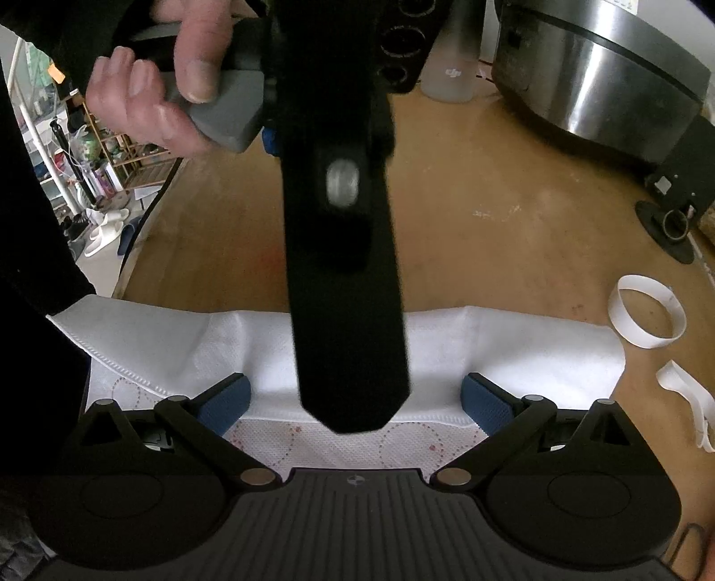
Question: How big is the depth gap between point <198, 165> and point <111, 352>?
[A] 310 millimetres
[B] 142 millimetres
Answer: B

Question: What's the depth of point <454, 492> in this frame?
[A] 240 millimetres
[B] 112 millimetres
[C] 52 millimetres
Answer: C

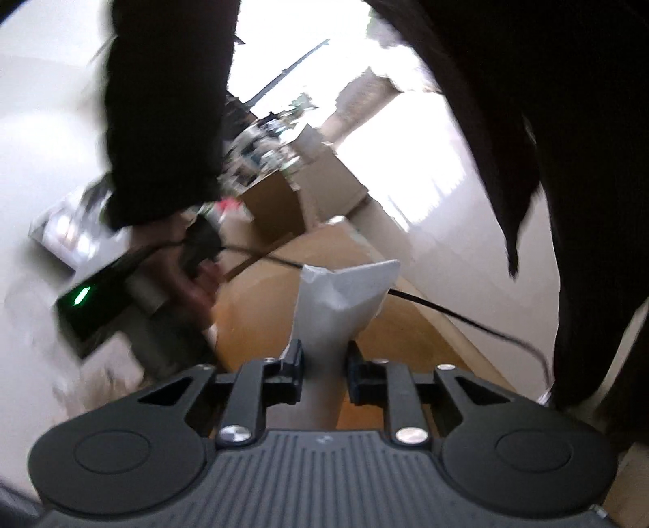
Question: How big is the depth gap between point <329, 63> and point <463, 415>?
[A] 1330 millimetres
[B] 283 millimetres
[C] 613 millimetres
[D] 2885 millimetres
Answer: D

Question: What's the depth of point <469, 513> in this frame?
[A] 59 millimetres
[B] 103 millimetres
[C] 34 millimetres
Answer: C

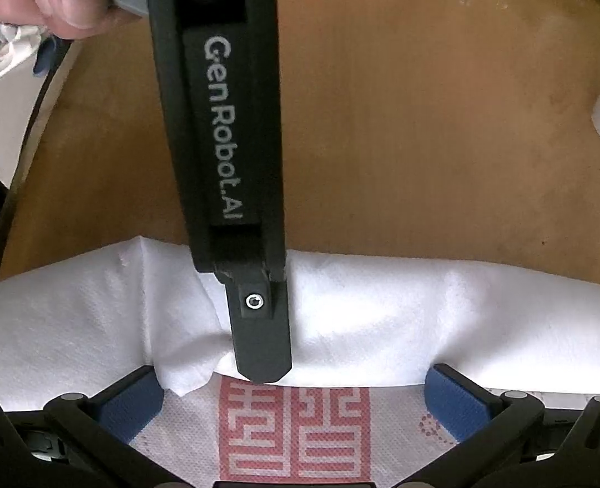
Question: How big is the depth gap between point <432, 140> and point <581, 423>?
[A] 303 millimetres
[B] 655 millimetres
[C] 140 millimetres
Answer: C

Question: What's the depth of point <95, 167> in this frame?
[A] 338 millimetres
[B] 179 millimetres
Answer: B

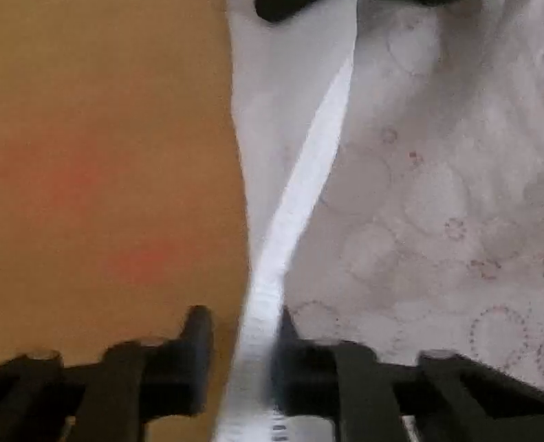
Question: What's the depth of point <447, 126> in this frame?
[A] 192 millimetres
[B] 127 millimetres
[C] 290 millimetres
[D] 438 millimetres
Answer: A

